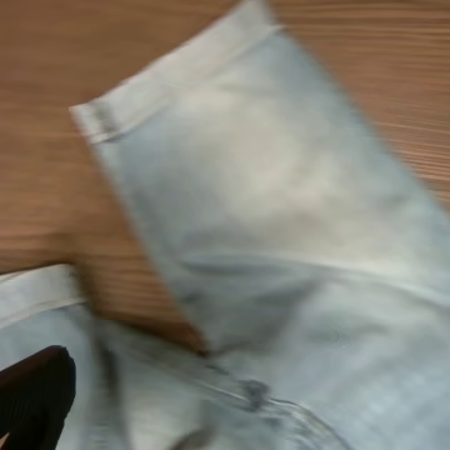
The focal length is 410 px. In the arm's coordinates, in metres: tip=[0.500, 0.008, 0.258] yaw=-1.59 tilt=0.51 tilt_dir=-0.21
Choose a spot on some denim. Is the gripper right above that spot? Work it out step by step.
Denim: pixel (341, 298)
Spot straight below the gripper: (236, 276)
Error right in the picture ≈ 0.093 m
Error up in the picture ≈ -0.019 m
Picture right, in the arm's axes = (cos(yaw), sin(yaw)) = (cos(-1.59), sin(-1.59)) = (-0.019, -1.000)
Picture up, in the arm's axes = (-sin(yaw), cos(yaw)) = (1.000, -0.019)
Move = error right × picture right + error up × picture up = 0.093 × (-0.019, -1.000) + (-0.019) × (1.000, -0.019) = (-0.021, -0.093) m
Target = tip + move = (0.500, 0.008) + (-0.021, -0.093) = (0.479, -0.085) m
Length of the move = √((-0.021)² + (-0.093)²) = 0.095 m
Lined up (within 0.02 m)? 0.095 ≥ 0.02, so no
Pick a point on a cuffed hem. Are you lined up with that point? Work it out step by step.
Cuffed hem: pixel (109, 116)
Spot straight below the gripper: (236, 276)
Error right in the picture ≈ -0.112 m
Error up in the picture ≈ 0.137 m
Picture right, in the arm's axes = (cos(yaw), sin(yaw)) = (cos(-1.59), sin(-1.59)) = (-0.019, -1.000)
Picture up, in the arm's axes = (-sin(yaw), cos(yaw)) = (1.000, -0.019)
Move = error right × picture right + error up × picture up = -0.112 × (-0.019, -1.000) + 0.137 × (1.000, -0.019) = (0.139, 0.109) m
Target = tip + move = (0.500, 0.008) + (0.139, 0.109) = (0.639, 0.117) m
Length of the move = √(0.139² + 0.109²) = 0.177 m
Lined up (within 0.02 m)? 0.177 ≥ 0.02, so no
